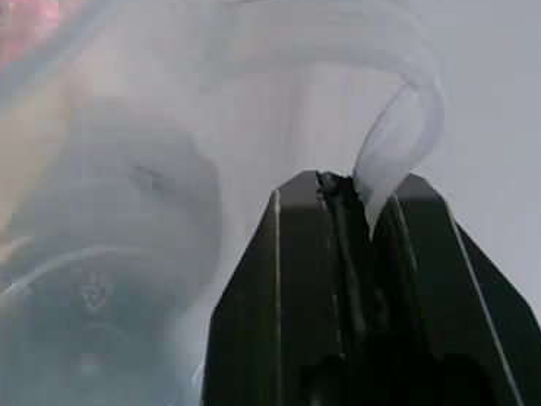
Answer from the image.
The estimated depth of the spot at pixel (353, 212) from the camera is 7.6 cm.
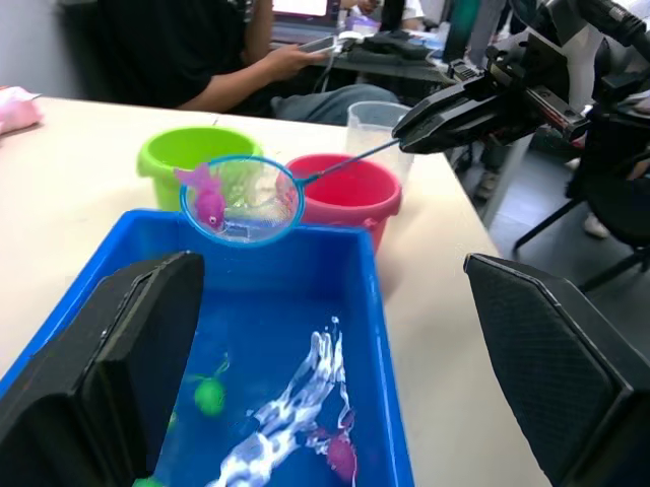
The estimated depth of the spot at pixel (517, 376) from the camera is 7.6 cm.
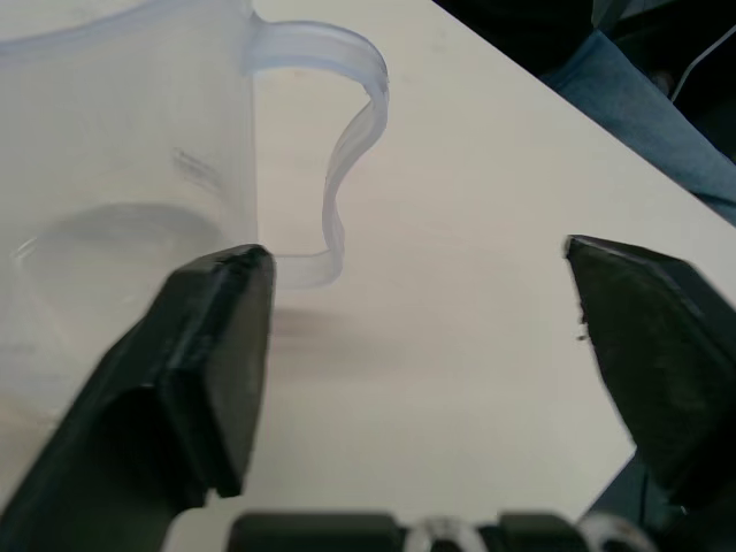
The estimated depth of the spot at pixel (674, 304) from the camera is 6.5 cm.
